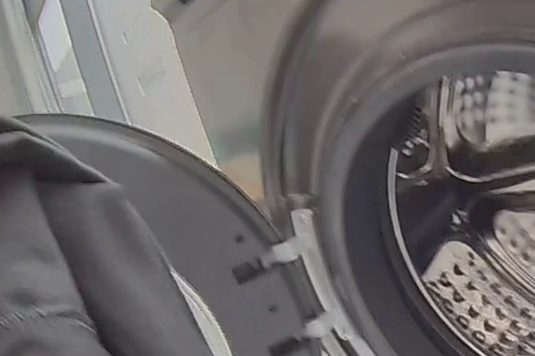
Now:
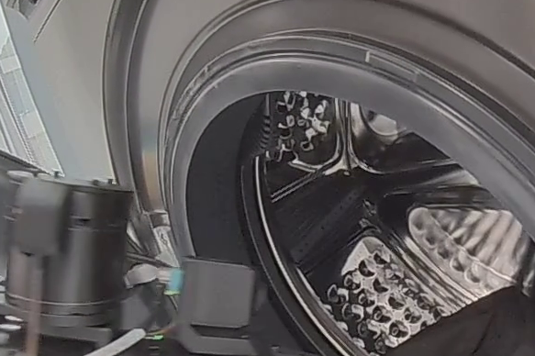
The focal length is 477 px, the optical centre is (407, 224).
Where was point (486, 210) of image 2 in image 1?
out of view
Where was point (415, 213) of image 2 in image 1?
[501, 218]
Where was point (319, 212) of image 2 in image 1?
[421, 214]
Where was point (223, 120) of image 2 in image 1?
[398, 105]
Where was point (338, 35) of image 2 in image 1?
[533, 28]
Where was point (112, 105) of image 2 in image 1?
[270, 97]
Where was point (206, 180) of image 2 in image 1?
[361, 164]
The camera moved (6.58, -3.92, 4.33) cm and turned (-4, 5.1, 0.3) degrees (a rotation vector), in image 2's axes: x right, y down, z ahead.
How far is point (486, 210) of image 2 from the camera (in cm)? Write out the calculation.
Same point in image 1: out of view, so can't triangulate
Depth by eye ~ 54.3 cm
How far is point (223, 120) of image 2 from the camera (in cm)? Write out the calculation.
Same point in image 1: (398, 105)
Lens distortion: too large to triangulate
Depth by eye ~ 24.7 cm
